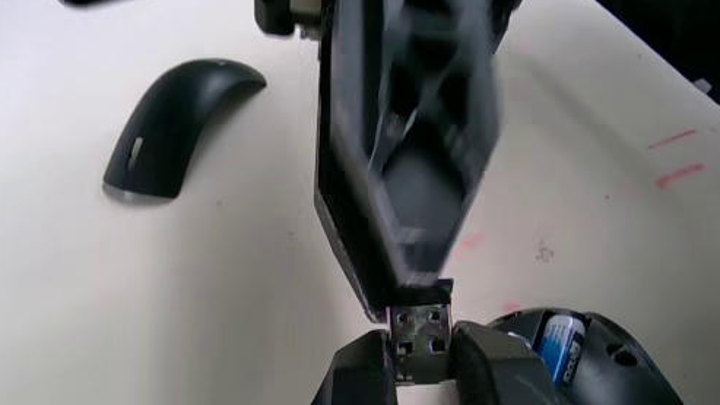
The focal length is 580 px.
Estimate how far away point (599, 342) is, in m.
0.177
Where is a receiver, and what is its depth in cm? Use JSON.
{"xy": [422, 338], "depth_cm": 9.9}
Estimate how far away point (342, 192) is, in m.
0.094
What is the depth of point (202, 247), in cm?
28.1
